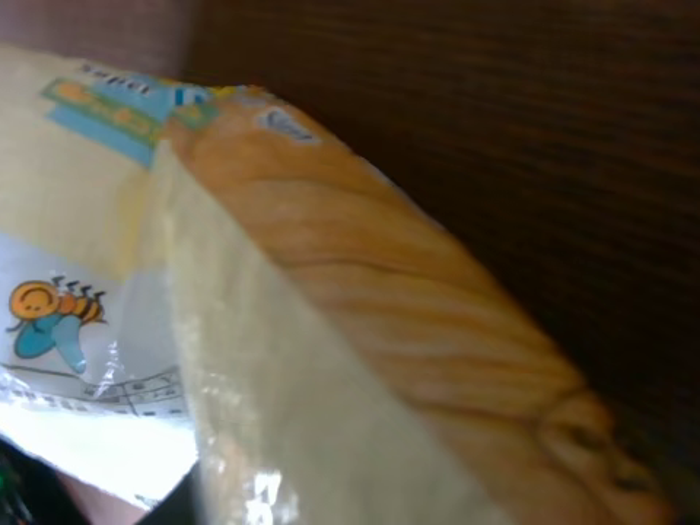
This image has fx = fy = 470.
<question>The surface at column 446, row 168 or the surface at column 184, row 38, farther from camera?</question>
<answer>The surface at column 184, row 38.</answer>
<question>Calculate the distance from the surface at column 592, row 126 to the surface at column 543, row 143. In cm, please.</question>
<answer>0.7 centimeters.</answer>
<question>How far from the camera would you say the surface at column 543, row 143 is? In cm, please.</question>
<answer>6.8 centimeters.</answer>
